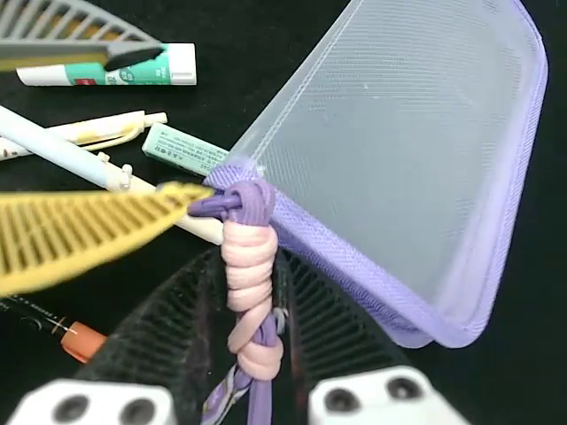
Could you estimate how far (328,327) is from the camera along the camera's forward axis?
97 millimetres

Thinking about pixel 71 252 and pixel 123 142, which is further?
pixel 123 142

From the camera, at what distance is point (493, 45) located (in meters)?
0.253

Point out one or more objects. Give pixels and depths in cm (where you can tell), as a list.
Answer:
- white pen (79, 134): 19.8 cm
- green stick (181, 148): 20.0 cm
- glue stick (106, 72)
- zip cord (239, 232)

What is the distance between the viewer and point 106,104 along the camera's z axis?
0.210 m

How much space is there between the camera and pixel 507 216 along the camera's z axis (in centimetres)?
24.2

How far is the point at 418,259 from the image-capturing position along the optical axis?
8.85 inches

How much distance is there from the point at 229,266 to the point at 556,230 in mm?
224

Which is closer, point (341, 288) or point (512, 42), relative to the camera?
point (341, 288)

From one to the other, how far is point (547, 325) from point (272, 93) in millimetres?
212

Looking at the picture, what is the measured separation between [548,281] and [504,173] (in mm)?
69

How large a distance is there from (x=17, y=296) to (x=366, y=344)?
0.177 metres

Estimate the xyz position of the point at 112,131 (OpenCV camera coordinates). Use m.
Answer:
(-0.083, -0.039, 0.201)

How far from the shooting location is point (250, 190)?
11.2 cm

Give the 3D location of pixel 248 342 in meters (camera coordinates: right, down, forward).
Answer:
(-0.009, 0.039, 0.119)

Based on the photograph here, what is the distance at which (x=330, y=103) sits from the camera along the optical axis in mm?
232

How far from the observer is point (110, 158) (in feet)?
0.682
